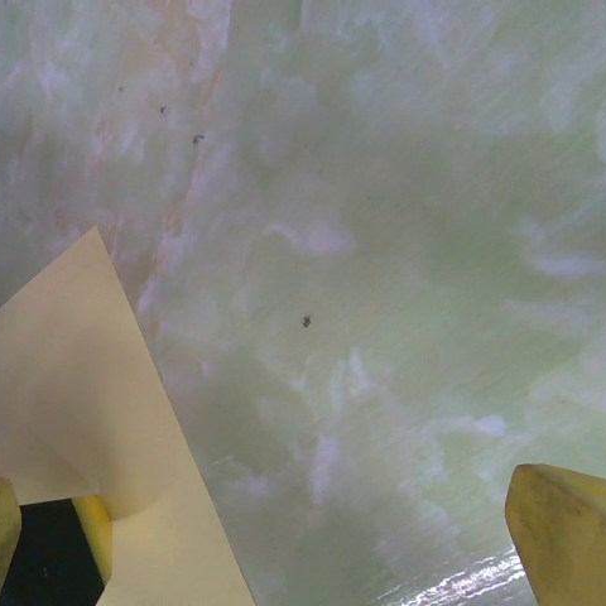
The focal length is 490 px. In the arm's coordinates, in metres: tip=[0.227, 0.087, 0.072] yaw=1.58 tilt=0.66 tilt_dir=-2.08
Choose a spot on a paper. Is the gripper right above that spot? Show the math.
Paper: at (48, 400)
Going straight down, the gripper lands at: (378, 402)
Error right in the image ≈ -0.158 m
Error up in the image ≈ -0.024 m
Image right, in the arm's axes = (cos(yaw), sin(yaw)) = (cos(1.58), sin(1.58)) = (-0.009, 1.000)
Image up, in the arm's axes = (-sin(yaw), cos(yaw)) = (-1.000, -0.009)
Move = error right × image right + error up × image up = -0.158 × (-0.009, 1.000) + (-0.024) × (-1.000, -0.009) = (0.025, -0.158) m
Goal = tip + move = (0.227, 0.087) + (0.025, -0.158) = (0.252, -0.071) m
Distance to move = √(0.025² + (-0.158)²) = 0.160 m
Lined up (within 0.02 m)? 0.160 ≥ 0.02, so no
